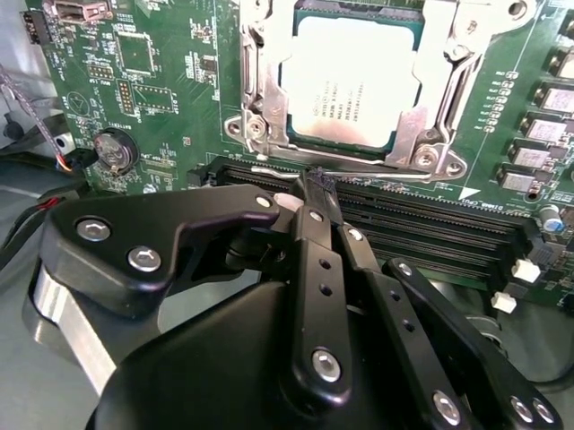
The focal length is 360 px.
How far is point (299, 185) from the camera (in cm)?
13.9
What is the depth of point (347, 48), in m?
0.12
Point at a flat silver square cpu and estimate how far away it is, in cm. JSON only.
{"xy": [352, 82], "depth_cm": 12.6}
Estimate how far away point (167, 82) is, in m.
0.15
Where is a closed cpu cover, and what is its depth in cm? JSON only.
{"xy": [436, 90], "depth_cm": 12.1}
